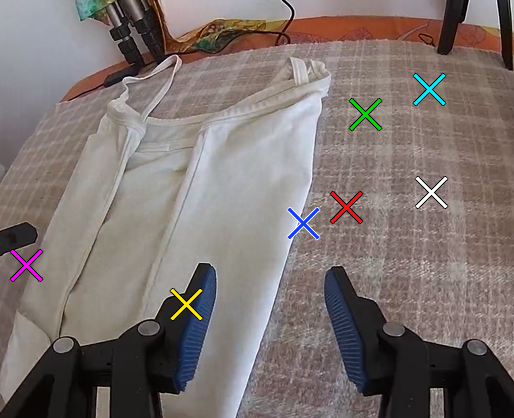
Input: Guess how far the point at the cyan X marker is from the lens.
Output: The depth is 19.0 centimeters.
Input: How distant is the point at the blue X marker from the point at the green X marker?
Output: Looks like 9.7 centimeters.
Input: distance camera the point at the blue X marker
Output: About 16.7 centimeters from the camera.
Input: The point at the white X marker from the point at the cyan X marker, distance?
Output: It comes to 10.1 centimeters.
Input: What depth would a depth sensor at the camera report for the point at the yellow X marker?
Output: The camera is 8.7 centimeters from the point at the yellow X marker.
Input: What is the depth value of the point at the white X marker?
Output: 14.9 centimeters, roughly.
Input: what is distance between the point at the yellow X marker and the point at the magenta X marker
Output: They're about 26.1 centimeters apart.
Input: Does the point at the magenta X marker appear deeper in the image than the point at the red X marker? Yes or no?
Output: Yes
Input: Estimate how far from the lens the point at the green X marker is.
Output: 19.5 centimeters, roughly.
